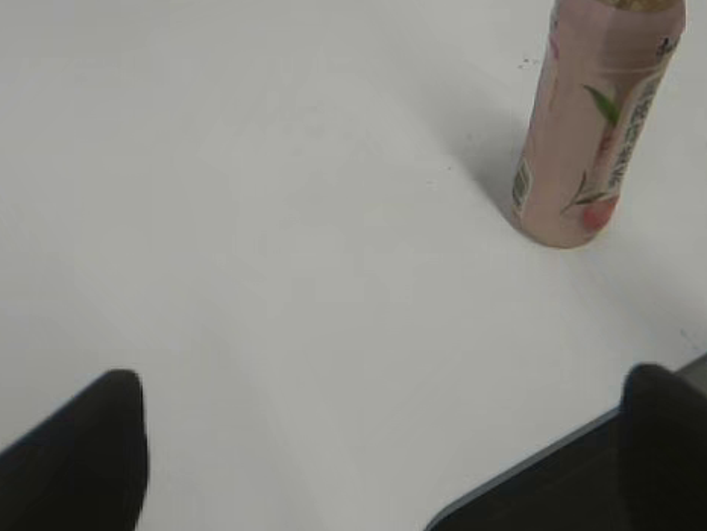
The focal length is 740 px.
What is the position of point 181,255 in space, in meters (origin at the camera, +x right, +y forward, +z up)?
(-0.105, 0.461, 0.006)

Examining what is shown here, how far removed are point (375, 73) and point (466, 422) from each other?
0.957ft

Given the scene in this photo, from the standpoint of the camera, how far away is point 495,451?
382 millimetres

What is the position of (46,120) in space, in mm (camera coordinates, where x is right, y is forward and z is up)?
(-221, 537, 104)

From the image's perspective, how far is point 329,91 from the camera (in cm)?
55.5

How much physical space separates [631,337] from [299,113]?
0.27 metres

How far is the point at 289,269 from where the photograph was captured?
0.45 metres

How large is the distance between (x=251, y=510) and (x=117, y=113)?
0.31 meters

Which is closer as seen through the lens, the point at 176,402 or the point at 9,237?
the point at 176,402

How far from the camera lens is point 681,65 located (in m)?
0.57

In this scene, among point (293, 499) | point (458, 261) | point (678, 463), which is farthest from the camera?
point (458, 261)

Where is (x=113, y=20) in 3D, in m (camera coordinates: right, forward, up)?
(-0.200, 0.611, 0.203)

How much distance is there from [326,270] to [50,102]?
26.0 cm

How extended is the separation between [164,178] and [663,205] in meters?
0.33

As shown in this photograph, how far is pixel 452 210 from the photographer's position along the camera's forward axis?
481mm

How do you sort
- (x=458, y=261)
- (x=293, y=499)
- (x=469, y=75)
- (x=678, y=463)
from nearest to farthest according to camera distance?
1. (x=678, y=463)
2. (x=293, y=499)
3. (x=458, y=261)
4. (x=469, y=75)

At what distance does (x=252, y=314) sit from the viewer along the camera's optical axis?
0.43m

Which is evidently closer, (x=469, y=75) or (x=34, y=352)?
(x=34, y=352)

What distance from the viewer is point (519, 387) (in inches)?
15.88

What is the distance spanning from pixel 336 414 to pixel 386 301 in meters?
0.08

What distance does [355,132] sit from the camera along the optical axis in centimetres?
52.7

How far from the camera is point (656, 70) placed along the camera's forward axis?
359mm

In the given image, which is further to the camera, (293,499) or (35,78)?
(35,78)
